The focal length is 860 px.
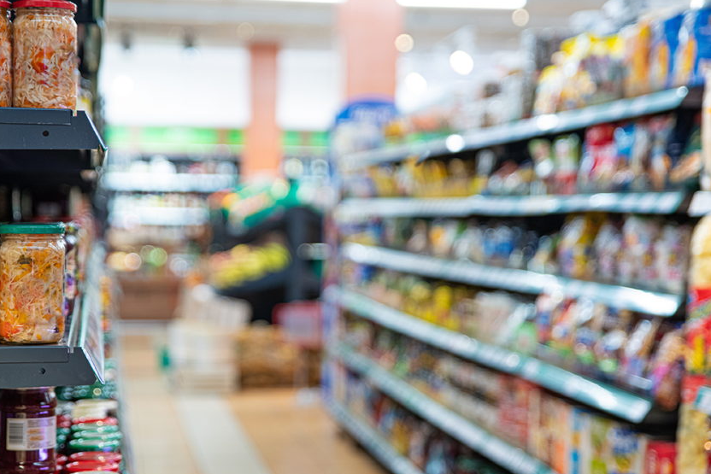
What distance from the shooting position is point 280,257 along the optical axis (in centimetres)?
901

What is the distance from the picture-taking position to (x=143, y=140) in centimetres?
1549

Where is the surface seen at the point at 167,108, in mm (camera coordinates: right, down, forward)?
(-3388, -2331, 15487)

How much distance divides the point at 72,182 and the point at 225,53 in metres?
12.1

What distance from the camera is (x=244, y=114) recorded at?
16035 millimetres

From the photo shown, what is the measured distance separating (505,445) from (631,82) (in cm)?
169

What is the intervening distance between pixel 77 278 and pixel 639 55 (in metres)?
2.02

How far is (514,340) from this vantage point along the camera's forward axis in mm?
3798

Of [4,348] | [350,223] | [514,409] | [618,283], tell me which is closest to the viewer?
[4,348]

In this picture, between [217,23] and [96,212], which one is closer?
[96,212]

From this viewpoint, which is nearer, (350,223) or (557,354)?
(557,354)

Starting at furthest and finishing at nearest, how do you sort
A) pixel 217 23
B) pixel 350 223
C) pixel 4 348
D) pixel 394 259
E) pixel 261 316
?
1. pixel 217 23
2. pixel 261 316
3. pixel 350 223
4. pixel 394 259
5. pixel 4 348

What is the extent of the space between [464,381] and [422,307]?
724mm

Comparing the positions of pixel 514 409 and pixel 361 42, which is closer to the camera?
pixel 514 409

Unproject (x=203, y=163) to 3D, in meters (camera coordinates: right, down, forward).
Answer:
(-2.80, -1.36, 15.87)

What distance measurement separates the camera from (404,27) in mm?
12191

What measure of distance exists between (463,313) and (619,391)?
59.2 inches

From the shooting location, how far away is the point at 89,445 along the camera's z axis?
2.01m

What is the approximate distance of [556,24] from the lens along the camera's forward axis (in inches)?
479

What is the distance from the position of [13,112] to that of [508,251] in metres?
2.97

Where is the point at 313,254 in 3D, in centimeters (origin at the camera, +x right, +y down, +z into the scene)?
(-44, 19, 903)

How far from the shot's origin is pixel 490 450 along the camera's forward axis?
3842 mm

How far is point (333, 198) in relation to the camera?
669 cm
